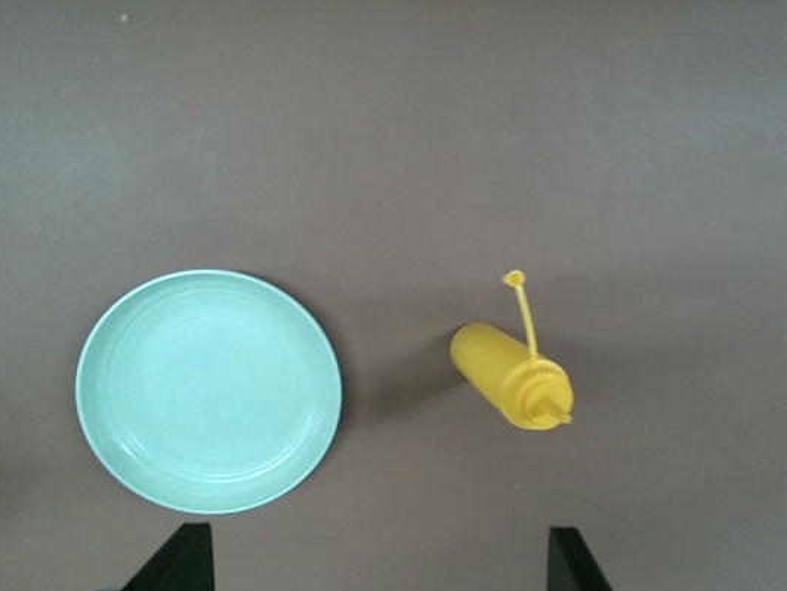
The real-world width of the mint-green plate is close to 8 inches.
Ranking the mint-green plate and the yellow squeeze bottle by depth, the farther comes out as the mint-green plate.
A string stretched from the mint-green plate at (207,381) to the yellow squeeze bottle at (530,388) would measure 10 inches.
